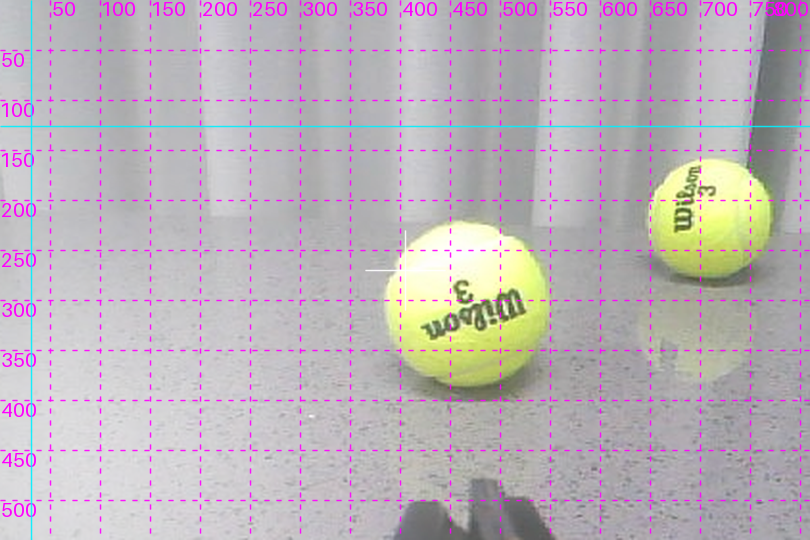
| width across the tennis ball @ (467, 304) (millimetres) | 67 |
